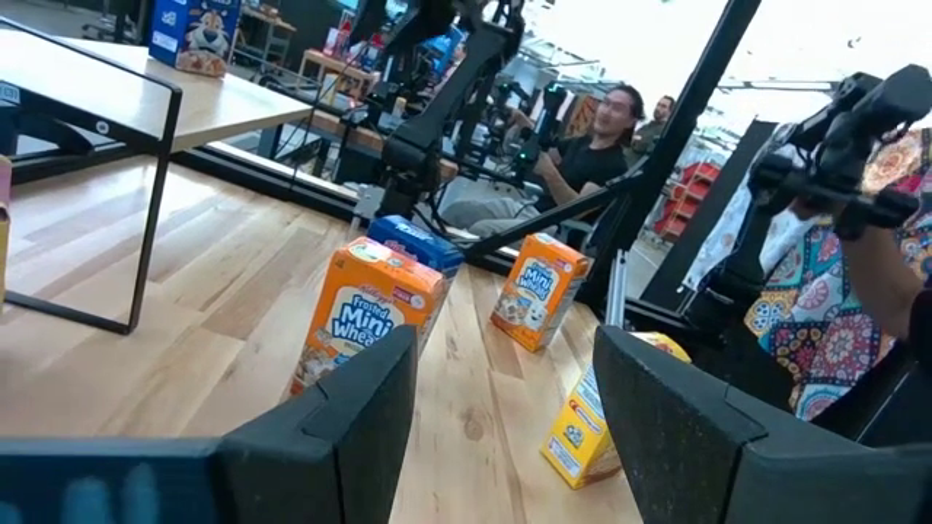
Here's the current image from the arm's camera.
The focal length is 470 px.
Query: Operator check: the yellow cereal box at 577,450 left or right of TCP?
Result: Relative to the gripper, the yellow cereal box at 577,450 is on the right.
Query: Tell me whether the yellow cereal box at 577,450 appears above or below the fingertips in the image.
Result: The yellow cereal box at 577,450 appears below the fingertips in the image.
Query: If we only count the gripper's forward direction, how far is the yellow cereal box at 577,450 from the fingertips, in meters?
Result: Moving straight along its axis, the tool tip reaches the level of the yellow cereal box at 577,450 after 0.204 meters.
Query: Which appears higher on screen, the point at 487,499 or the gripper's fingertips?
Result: The gripper's fingertips are higher in the camera image.
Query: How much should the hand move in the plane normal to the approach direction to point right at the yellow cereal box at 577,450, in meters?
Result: To center the yellow cereal box at 577,450 on the tool axis, the gripper moves 0.075 meters to the right and 0.209 meters down.
